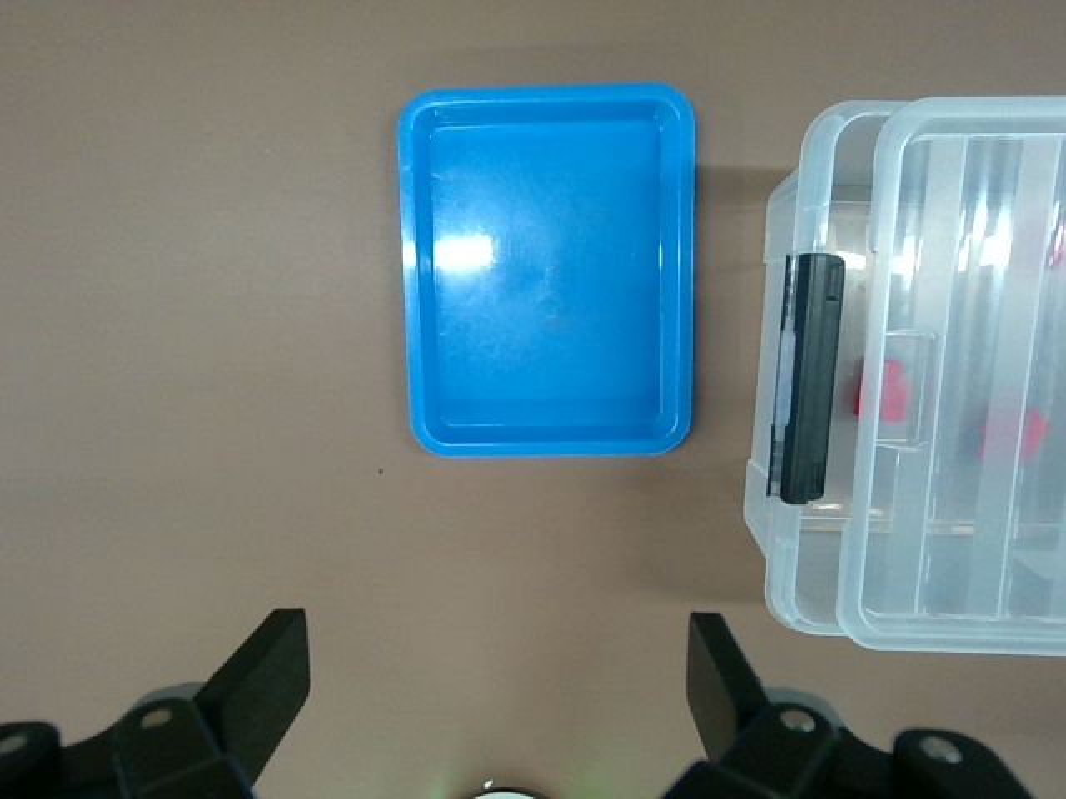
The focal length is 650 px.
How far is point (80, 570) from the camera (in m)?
0.67
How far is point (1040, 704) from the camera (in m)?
0.67
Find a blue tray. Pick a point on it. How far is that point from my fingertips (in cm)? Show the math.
Where the fingertips would meet: at (497, 650), depth ~ 16.4 cm
Blue tray: at (545, 198), depth ~ 60.3 cm
Ahead = object depth - fingertip depth = 60.3 - 16.4 = 43.9 cm
Right of the fingertips ~ 1.7 cm
Down from the fingertips ~ -25.7 cm
Total distance = sqrt(ahead**2 + right**2 + down**2) = sqrt(43.9**2 + 1.7**2 + (-25.7)**2) = 50.9 cm
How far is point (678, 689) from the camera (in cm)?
67.6
